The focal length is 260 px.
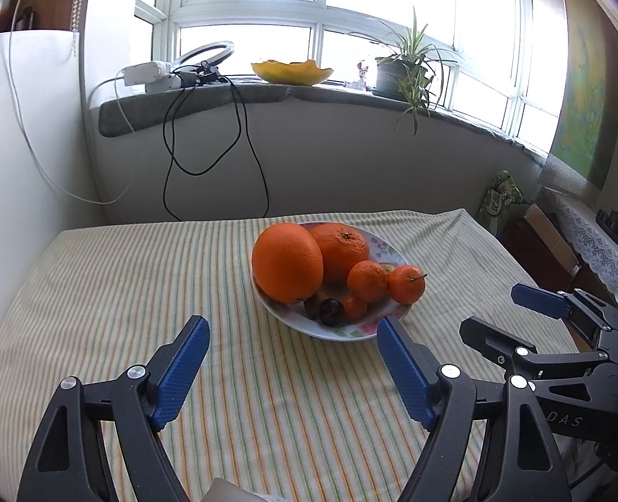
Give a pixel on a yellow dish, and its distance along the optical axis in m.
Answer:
[292,72], 0.458 m

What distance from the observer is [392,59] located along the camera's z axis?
47.3 centimetres

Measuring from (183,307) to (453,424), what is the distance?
26.2 centimetres

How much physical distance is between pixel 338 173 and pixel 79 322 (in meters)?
0.590

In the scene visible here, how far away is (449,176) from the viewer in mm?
691

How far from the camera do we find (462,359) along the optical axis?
8.85 inches

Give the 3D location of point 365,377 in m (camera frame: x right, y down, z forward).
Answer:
(0.051, 0.111, 0.208)

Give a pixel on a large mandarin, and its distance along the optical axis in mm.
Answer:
(340, 251), 259 mm

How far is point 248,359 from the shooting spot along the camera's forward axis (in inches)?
8.38

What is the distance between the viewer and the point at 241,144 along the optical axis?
1.677ft

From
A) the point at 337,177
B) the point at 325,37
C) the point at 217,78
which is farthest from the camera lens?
the point at 325,37

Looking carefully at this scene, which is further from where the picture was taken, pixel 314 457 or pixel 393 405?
pixel 393 405

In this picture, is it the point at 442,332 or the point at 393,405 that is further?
the point at 442,332

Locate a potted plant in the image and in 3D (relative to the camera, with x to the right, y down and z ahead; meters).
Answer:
[405,74], at (0.225, -0.398, 0.465)

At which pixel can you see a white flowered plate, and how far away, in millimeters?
(388, 253), 314 millimeters

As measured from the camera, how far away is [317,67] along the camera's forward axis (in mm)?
458

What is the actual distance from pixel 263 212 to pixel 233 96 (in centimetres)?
28.8

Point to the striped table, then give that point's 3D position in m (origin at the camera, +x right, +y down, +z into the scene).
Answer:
(129,290), at (-0.210, 0.047, 0.252)

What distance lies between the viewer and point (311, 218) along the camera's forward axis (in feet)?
1.339

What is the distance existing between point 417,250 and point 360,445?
291mm

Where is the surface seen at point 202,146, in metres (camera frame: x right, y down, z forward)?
(-0.220, -0.220, 0.485)

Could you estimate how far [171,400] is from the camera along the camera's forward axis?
0.063m
